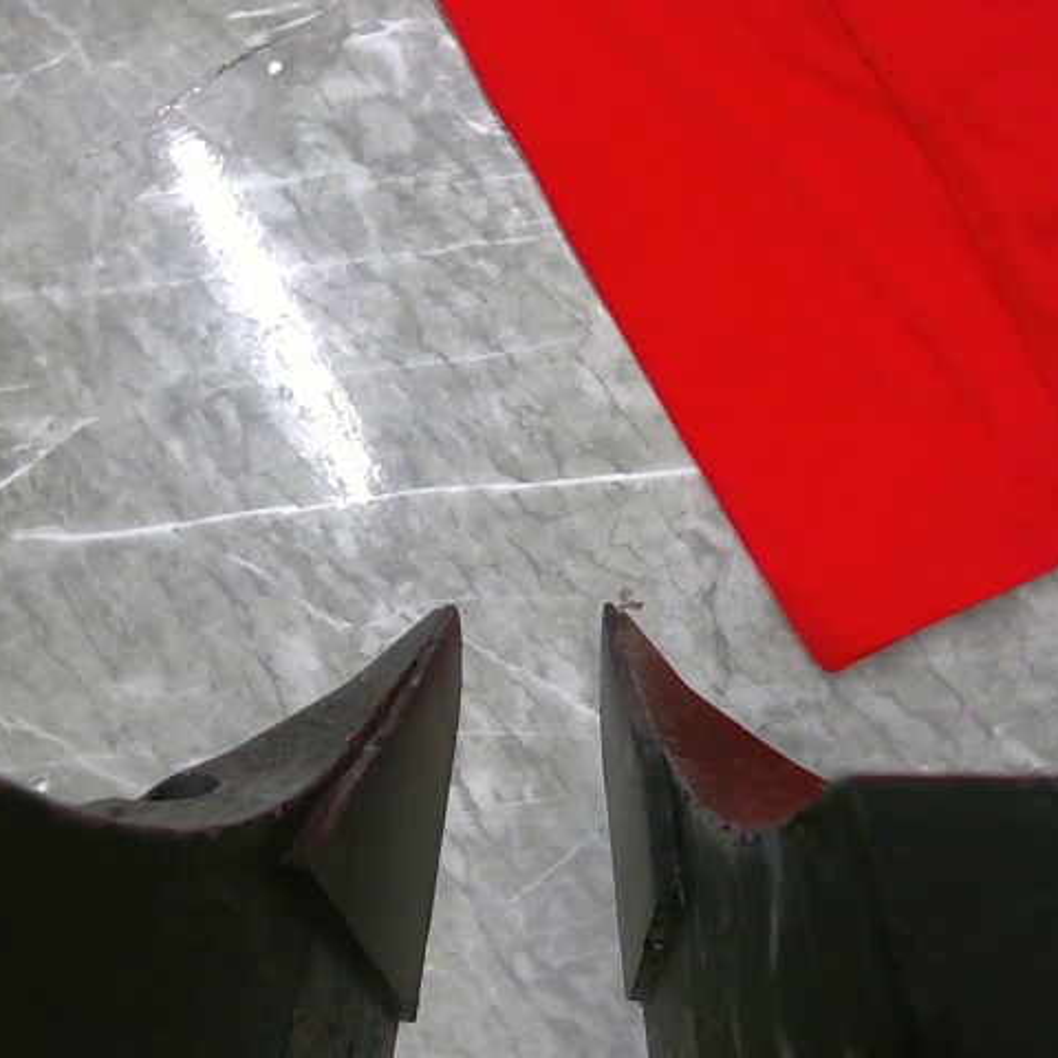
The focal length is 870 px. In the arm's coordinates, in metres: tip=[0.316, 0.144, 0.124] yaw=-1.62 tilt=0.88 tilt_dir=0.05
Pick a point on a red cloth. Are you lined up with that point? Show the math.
Red cloth: pixel (915, 247)
Going straight down, the gripper lands at: (587, 587)
Error right in the picture ≈ 0.094 m
Error up in the picture ≈ 0.098 m
Picture right, in the arm's axes = (cos(yaw), sin(yaw)) = (cos(-1.62), sin(-1.62)) = (-0.049, -0.999)
Picture up, in the arm's axes = (-sin(yaw), cos(yaw)) = (0.999, -0.049)
Move = error right · picture right + error up · picture up = 0.094 · (-0.049, -0.999) + 0.098 · (0.999, -0.049) = (0.093, -0.099) m
New position = tip + move = (0.316, 0.144) + (0.093, -0.099) = (0.409, 0.045) m
Length of the move = √(0.093² + (-0.099)²) = 0.136 m
Lined up (within 0.02 m)? 0.136 ≥ 0.02, so no
